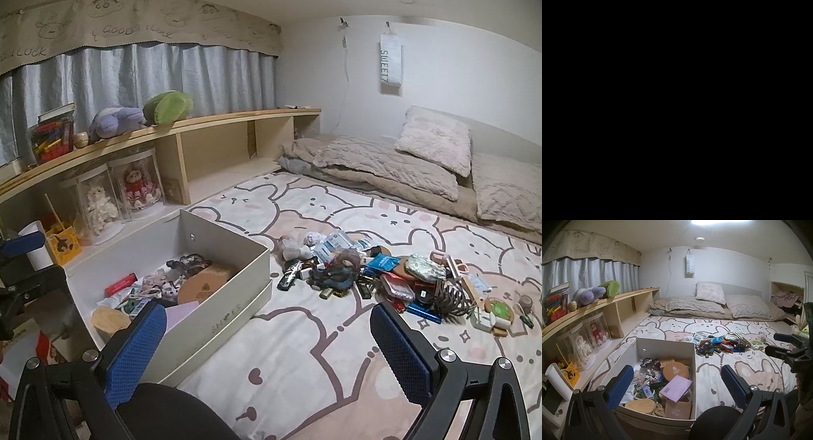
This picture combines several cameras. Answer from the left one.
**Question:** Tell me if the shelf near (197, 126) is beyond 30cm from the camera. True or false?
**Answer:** true

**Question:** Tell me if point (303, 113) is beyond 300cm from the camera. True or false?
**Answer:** false

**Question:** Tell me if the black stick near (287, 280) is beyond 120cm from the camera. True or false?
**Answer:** false

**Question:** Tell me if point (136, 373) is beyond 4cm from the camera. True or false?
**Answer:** true

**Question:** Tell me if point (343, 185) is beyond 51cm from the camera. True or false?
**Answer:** true

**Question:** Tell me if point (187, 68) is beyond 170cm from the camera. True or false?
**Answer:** false

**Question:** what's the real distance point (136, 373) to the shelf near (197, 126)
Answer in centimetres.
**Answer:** 78.4cm

